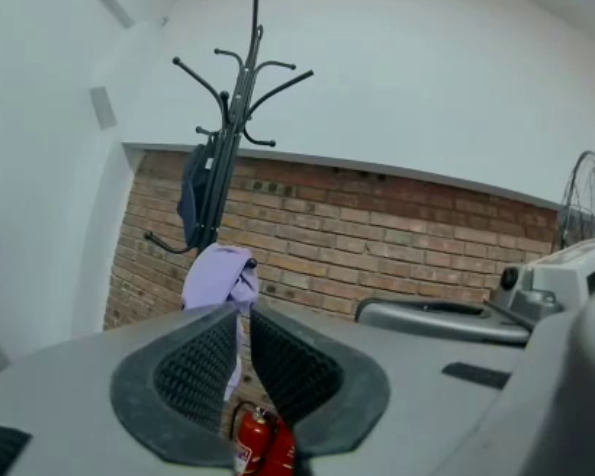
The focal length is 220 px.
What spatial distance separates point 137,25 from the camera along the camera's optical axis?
2.178 feet

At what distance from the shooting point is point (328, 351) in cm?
7.9

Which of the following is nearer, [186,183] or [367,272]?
[186,183]

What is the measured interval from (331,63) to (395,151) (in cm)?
46.8

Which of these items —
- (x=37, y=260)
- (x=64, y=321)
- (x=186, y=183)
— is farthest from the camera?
(x=64, y=321)

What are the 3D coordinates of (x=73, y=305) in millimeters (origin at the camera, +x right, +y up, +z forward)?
(-1084, -408, 740)

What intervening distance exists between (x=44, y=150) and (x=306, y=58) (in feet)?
4.17

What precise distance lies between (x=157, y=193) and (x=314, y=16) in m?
1.24

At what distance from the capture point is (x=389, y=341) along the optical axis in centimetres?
8.2

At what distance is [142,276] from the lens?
911mm

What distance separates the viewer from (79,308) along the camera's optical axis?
0.75 metres

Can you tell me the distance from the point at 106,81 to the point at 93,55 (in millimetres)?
190

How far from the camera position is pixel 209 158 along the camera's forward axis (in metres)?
0.48

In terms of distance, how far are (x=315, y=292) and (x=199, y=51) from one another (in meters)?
1.30

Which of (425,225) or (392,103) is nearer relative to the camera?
(392,103)

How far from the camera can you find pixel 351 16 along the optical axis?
2.583 ft

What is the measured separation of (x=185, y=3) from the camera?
2.795 feet

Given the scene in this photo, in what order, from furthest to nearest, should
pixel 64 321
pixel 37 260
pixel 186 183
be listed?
pixel 64 321, pixel 37 260, pixel 186 183

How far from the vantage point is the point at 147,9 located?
0.67m

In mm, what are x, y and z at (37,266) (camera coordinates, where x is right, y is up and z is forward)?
(-1142, -198, 564)

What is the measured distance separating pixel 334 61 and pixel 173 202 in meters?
0.99

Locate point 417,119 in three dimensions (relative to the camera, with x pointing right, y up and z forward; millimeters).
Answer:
(473, 418, 741)
